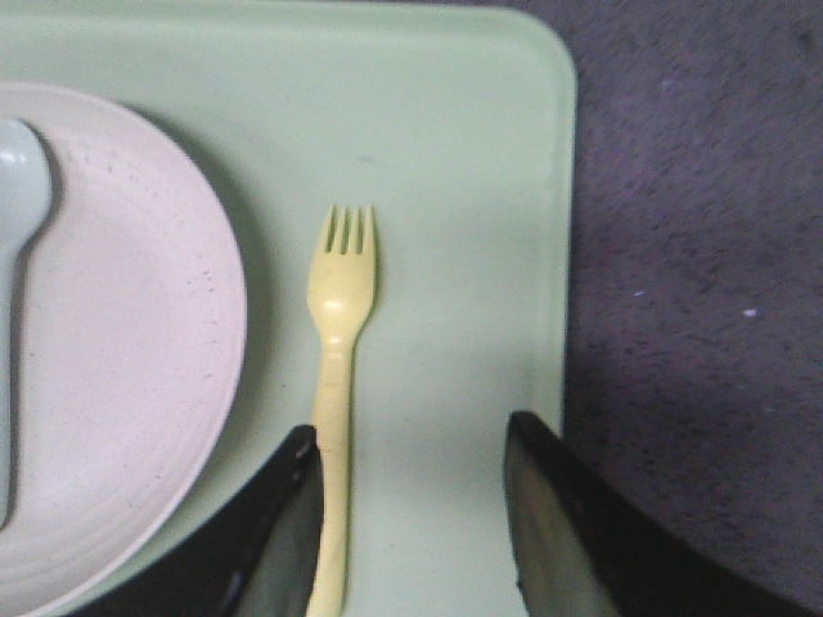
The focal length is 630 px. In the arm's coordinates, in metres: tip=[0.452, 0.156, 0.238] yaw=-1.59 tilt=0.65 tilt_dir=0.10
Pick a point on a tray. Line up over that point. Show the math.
Tray: at (430, 115)
Spot straight below the gripper: (452, 474)
Offset right in the picture ≈ -0.004 m
Offset up in the picture ≈ 0.147 m
Picture right, in the arm's axes = (cos(yaw), sin(yaw)) = (cos(-1.59), sin(-1.59)) = (-0.019, -1.000)
Picture up, in the arm's axes = (-sin(yaw), cos(yaw)) = (1.000, -0.019)
Move = offset right · picture right + offset up · picture up = -0.004 · (-0.019, -1.000) + 0.147 · (1.000, -0.019) = (0.147, 0.001) m
Target = tip + move = (0.452, 0.156) + (0.147, 0.001) = (0.599, 0.157) m
Distance to move = √(0.147² + 0.001²) = 0.147 m
Lined up before moving (within 0.02 m)? 0.147 ≥ 0.02, so no
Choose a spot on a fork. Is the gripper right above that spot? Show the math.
Fork: at (343, 266)
Spot straight below the gripper: (452, 474)
Offset right in the picture ≈ -0.040 m
Offset up in the picture ≈ 0.079 m
Picture right, in the arm's axes = (cos(yaw), sin(yaw)) = (cos(-1.59), sin(-1.59)) = (-0.019, -1.000)
Picture up, in the arm's axes = (-sin(yaw), cos(yaw)) = (1.000, -0.019)
Move = offset right · picture right + offset up · picture up = -0.040 · (-0.019, -1.000) + 0.079 · (1.000, -0.019) = (0.080, 0.038) m
Target = tip + move = (0.452, 0.156) + (0.080, 0.038) = (0.532, 0.194) m
Distance to move = √(0.080² + 0.038²) = 0.089 m
Lined up (within 0.02 m)? 0.089 ≥ 0.02, so no
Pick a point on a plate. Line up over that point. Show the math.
Plate: at (133, 321)
Spot straight below the gripper: (452, 474)
Offset right in the picture ≈ -0.122 m
Offset up in the picture ≈ 0.060 m
Picture right, in the arm's axes = (cos(yaw), sin(yaw)) = (cos(-1.59), sin(-1.59)) = (-0.019, -1.000)
Picture up, in the arm's axes = (-sin(yaw), cos(yaw)) = (1.000, -0.019)
Move = offset right · picture right + offset up · picture up = -0.122 · (-0.019, -1.000) + 0.060 · (1.000, -0.019) = (0.062, 0.121) m
Target = tip + move = (0.452, 0.156) + (0.062, 0.121) = (0.514, 0.277) m
Distance to move = √(0.062² + 0.121²) = 0.136 m
Lined up before moving (within 0.02 m)? 0.136 ≥ 0.02, so no
